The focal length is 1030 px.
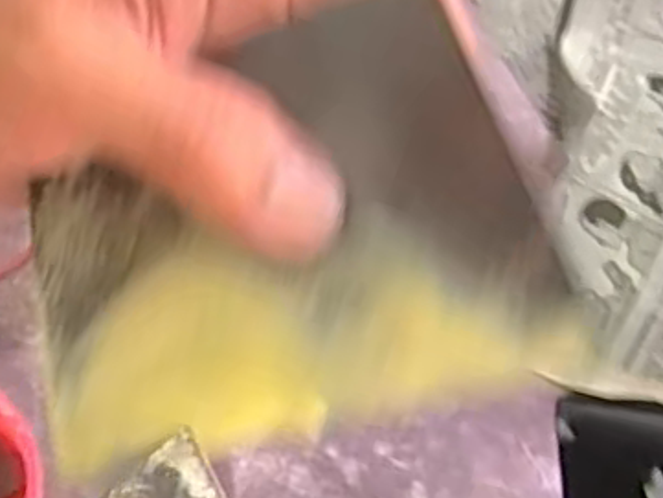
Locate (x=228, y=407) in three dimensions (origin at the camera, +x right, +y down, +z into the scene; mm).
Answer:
(-22, 34, 221)

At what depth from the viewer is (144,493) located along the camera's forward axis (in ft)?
0.72

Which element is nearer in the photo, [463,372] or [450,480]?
[463,372]

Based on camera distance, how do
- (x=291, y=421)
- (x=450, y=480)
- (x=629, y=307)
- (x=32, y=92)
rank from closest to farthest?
(x=32, y=92)
(x=291, y=421)
(x=629, y=307)
(x=450, y=480)

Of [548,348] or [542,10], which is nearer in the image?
[548,348]

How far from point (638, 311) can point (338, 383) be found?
156 millimetres

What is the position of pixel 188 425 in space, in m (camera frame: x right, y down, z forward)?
(-0.031, 0.038, 0.224)

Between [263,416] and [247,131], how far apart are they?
6.1 cm

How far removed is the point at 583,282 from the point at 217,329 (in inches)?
6.04

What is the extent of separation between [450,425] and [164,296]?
1.16 m

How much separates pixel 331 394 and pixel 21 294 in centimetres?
118.5

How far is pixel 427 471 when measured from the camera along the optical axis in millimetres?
1312

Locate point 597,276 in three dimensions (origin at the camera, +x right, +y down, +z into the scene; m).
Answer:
(0.083, 0.009, 0.334)

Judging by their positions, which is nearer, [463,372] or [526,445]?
[463,372]

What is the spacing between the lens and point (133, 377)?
0.746 ft

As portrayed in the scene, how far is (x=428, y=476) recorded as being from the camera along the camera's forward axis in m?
1.31

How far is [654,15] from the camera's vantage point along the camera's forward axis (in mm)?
349

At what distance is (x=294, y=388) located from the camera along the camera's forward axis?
0.711 ft

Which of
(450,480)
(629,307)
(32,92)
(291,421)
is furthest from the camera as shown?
(450,480)

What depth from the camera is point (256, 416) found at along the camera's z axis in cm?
22.1

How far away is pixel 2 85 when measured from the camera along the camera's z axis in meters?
0.19

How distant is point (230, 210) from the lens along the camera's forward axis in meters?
0.20
